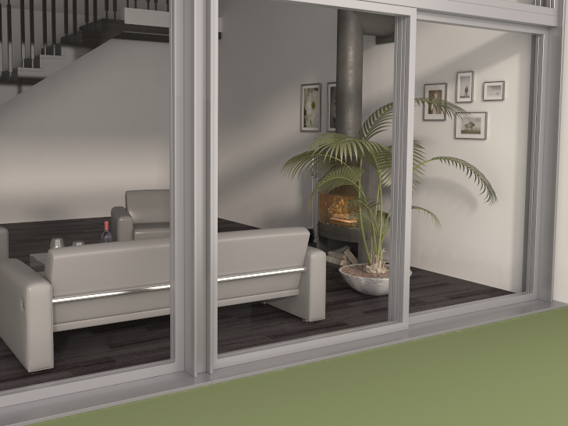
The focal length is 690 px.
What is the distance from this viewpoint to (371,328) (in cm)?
467

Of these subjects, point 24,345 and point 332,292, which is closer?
point 24,345

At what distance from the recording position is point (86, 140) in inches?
402

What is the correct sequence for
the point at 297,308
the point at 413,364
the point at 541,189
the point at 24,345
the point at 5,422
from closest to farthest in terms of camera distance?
the point at 5,422 < the point at 24,345 < the point at 413,364 < the point at 297,308 < the point at 541,189

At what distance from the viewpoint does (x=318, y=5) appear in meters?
4.18

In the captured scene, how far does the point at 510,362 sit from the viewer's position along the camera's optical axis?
429cm

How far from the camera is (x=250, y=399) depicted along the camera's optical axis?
3668 mm

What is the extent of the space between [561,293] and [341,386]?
8.76 ft

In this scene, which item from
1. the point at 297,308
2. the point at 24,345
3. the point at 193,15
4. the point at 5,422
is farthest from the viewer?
the point at 297,308

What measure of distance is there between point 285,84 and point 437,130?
2.71 metres

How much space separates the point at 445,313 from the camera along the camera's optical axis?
516cm

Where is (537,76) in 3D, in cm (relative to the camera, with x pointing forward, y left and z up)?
(553, -203, 110)

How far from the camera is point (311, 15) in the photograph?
825cm

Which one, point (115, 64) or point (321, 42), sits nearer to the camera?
point (321, 42)

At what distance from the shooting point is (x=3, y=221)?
971cm

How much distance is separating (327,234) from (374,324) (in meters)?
2.15

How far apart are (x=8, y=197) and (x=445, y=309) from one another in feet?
22.5

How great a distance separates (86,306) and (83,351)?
0.38 m

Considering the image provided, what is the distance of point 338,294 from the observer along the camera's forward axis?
5907mm

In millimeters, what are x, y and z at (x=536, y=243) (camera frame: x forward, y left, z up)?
(5669, -2054, -242)

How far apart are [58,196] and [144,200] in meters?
3.31

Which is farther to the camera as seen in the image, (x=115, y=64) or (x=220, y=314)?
(x=115, y=64)

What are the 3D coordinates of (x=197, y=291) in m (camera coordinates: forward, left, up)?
(3.85, 0.48, -0.43)
